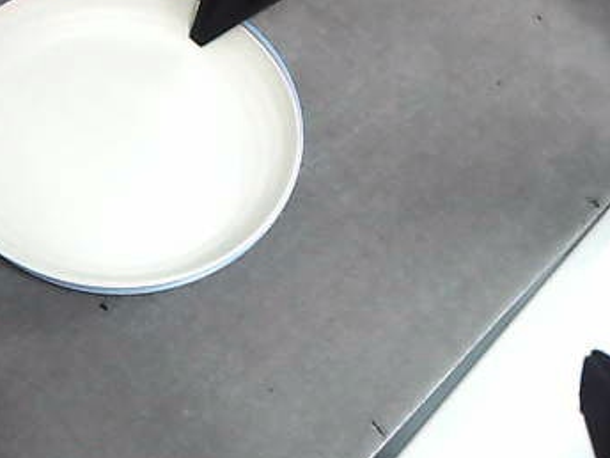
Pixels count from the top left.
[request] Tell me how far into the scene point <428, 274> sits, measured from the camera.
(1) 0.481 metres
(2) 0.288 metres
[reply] 1
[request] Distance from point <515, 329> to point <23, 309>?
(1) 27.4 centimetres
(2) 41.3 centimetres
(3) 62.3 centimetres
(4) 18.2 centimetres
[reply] 1
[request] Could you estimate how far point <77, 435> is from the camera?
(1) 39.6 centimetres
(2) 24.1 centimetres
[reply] 1
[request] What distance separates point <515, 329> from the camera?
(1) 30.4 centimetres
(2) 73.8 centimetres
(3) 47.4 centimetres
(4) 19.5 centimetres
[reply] 3
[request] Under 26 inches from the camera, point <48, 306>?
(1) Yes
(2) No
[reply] 1
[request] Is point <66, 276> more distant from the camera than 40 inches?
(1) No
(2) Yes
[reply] 1
